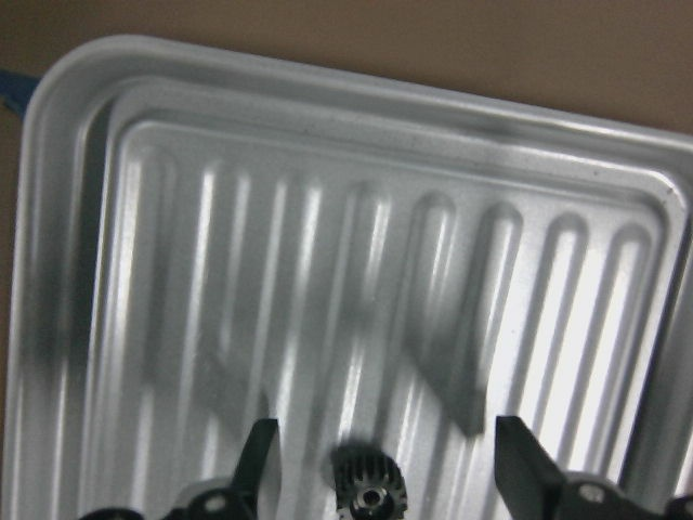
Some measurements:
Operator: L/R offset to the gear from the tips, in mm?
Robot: Left 6 millimetres.
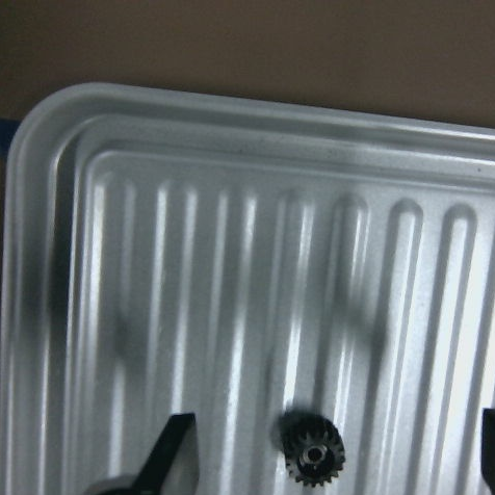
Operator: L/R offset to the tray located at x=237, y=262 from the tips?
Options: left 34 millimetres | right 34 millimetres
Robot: left 34 millimetres
